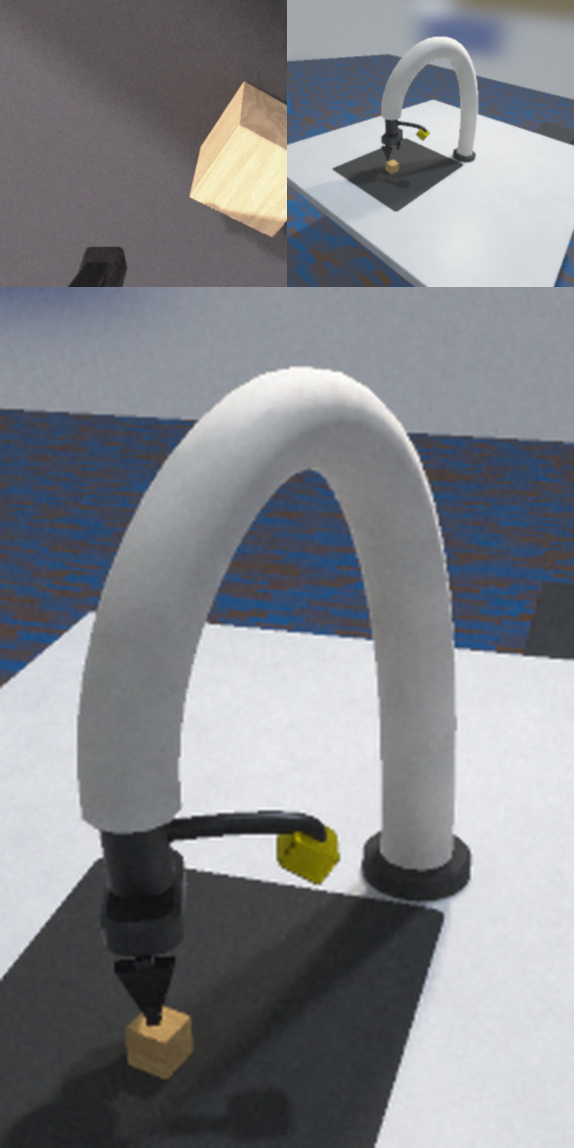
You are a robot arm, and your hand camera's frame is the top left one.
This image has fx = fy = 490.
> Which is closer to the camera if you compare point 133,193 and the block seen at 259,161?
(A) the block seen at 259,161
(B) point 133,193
(A) the block seen at 259,161
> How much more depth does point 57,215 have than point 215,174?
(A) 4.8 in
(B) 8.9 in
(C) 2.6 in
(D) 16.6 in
(C) 2.6 in
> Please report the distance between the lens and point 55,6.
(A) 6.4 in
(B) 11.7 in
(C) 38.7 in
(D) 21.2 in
(A) 6.4 in
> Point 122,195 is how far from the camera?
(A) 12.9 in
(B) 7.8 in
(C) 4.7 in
(B) 7.8 in
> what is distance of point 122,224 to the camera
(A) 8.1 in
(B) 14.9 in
(A) 8.1 in
